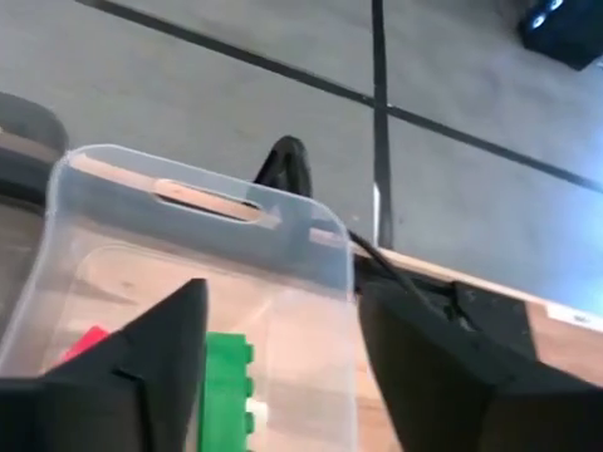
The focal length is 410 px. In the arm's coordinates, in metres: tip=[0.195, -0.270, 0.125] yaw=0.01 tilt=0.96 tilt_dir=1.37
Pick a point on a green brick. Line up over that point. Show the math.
Green brick: pixel (228, 369)
Where the gripper would land: (208, 380)
Offset right in the picture ≈ 0.009 m
Offset up in the picture ≈ 0.005 m
Picture right, in the arm's axes = (cos(yaw), sin(yaw)) = (cos(0.01), sin(0.01)) = (1.000, 0.010)
Picture up, in the arm's axes = (-sin(yaw), cos(yaw)) = (-0.010, 1.000)
Move = offset right × picture right + offset up × picture up = 0.009 × (1.000, 0.010) + 0.005 × (-0.010, 1.000) = (0.009, 0.005) m
Goal = tip + move = (0.195, -0.270) + (0.009, 0.005) = (0.204, -0.265) m
Length of the move = √(0.009² + 0.005²) = 0.010 m
Already lined up (within 0.02 m)? 0.010 < 0.02, so yes
